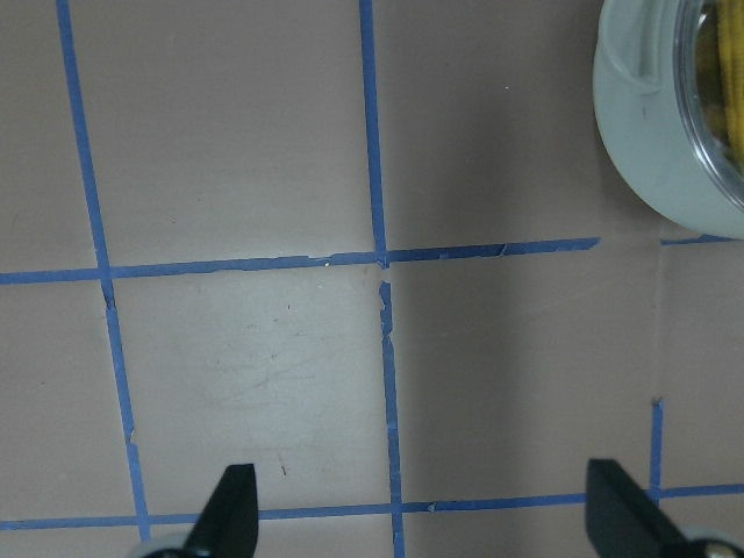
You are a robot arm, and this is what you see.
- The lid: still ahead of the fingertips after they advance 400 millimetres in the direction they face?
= No
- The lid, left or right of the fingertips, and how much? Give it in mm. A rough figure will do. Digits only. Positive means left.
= -215
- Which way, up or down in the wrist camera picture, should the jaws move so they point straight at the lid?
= up
